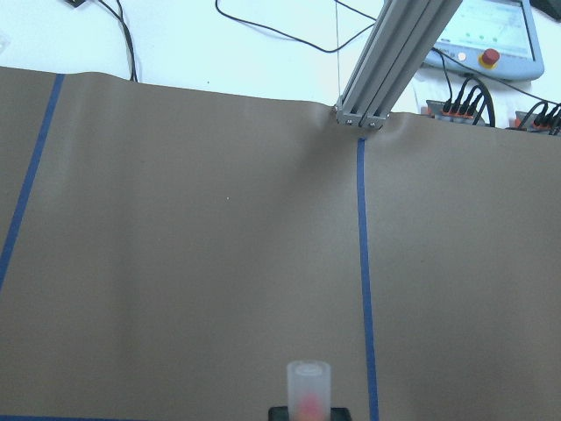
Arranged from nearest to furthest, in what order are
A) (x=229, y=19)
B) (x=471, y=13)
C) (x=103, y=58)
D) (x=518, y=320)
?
(x=518, y=320)
(x=103, y=58)
(x=229, y=19)
(x=471, y=13)

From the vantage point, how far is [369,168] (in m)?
0.542

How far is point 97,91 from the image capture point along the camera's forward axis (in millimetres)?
521

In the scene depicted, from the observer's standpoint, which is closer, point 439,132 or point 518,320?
point 518,320

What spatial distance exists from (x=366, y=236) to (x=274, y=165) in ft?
0.482

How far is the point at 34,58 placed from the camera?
649mm

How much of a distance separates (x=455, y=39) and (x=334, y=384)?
26.59 inches

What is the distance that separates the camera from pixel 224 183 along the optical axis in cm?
50.3

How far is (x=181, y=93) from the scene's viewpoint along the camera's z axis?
541mm

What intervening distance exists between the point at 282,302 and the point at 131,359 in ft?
0.548

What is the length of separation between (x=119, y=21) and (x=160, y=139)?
1.094ft

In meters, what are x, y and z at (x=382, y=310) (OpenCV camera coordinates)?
(0.118, 0.113, 0.472)

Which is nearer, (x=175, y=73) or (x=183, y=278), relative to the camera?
(x=183, y=278)

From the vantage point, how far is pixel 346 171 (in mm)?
535

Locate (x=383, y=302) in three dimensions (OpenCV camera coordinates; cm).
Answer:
(12.0, 10.5, 47.6)

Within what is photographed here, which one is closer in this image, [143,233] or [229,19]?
[143,233]

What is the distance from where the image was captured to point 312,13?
78.4 cm

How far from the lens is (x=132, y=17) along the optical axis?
714 mm

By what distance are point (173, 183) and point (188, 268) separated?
108mm

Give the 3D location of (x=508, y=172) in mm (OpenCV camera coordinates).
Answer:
(323, -57, 575)

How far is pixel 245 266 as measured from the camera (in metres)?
0.468

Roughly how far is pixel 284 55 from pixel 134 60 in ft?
0.849

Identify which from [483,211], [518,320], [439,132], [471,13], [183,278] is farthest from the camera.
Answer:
[471,13]
